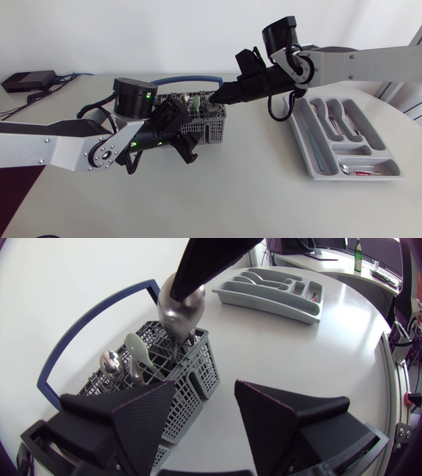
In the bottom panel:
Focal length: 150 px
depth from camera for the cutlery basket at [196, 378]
202 millimetres
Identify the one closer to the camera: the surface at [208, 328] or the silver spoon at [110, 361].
The silver spoon at [110, 361]
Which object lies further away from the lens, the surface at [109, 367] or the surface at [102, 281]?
The surface at [102, 281]
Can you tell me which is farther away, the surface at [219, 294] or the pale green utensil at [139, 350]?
The surface at [219, 294]
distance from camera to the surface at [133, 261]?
523 millimetres
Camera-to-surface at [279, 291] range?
399 millimetres
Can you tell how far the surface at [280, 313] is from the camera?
372 millimetres
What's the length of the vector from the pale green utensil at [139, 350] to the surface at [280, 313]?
368 millimetres
